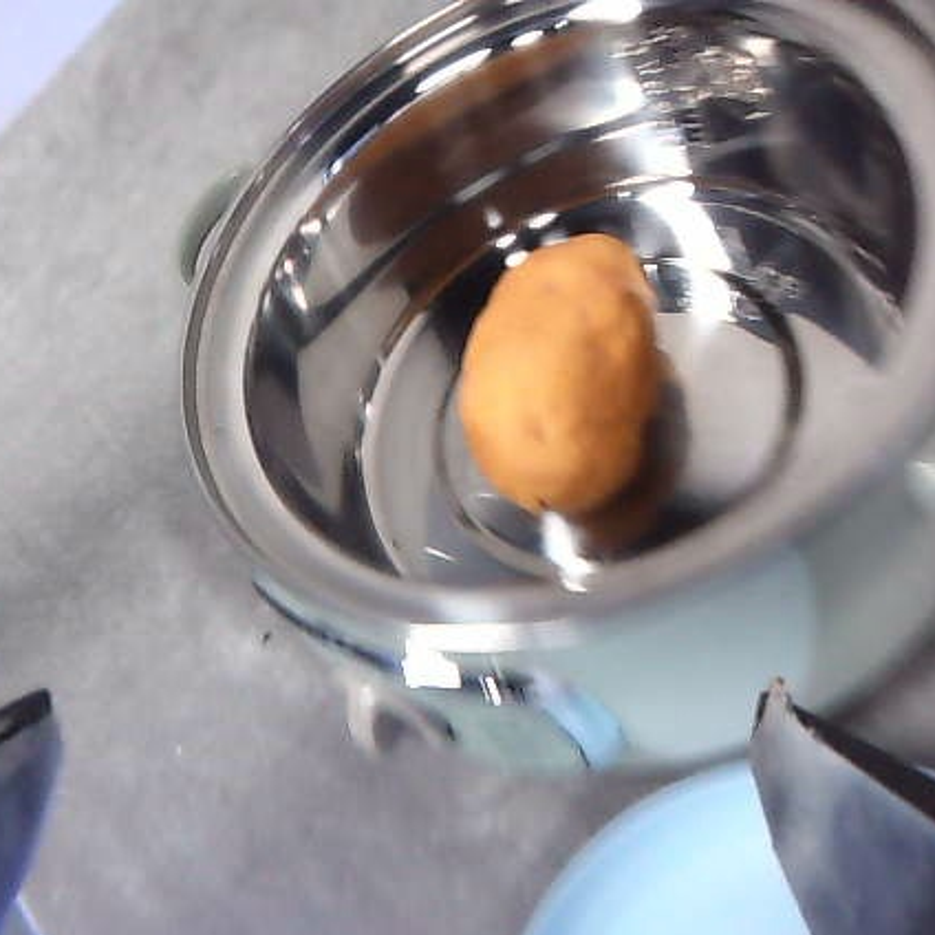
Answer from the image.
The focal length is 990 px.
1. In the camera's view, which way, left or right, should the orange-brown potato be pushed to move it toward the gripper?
left
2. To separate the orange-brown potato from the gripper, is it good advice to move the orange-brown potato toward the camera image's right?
yes
